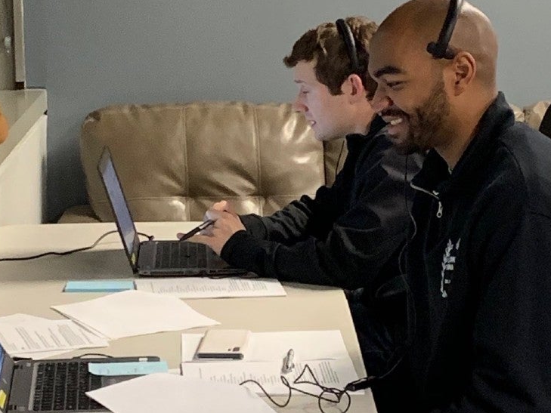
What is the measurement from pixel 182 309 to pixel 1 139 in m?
0.83

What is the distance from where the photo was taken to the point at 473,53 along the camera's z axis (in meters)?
1.52

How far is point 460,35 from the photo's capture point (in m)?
1.52

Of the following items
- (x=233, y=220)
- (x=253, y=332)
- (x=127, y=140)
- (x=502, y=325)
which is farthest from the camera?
(x=127, y=140)

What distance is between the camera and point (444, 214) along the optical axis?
158cm

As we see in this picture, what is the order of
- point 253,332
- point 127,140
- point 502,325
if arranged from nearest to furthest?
point 502,325 < point 253,332 < point 127,140

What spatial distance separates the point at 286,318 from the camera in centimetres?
180

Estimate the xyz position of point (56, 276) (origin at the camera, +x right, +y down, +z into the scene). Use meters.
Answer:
(-0.47, 0.15, 2.05)

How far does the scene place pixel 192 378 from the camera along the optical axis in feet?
4.99

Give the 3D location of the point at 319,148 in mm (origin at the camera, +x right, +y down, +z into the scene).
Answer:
(150, -199, 3216)

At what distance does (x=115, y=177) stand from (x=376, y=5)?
1414mm

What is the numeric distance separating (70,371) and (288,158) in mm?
1736

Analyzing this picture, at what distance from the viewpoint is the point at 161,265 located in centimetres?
209

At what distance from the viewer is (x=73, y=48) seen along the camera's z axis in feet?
10.8

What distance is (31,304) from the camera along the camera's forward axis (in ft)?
6.11

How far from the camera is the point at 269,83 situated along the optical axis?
3.36 metres

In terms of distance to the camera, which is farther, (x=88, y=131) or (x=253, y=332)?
(x=88, y=131)

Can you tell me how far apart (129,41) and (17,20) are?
1.25 ft

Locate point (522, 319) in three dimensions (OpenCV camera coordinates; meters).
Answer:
(0.36, 0.16, 1.36)

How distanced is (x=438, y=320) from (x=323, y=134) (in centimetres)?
83

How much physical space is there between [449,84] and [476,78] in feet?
0.15

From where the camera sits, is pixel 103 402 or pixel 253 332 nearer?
pixel 103 402

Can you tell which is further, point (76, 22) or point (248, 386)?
point (76, 22)
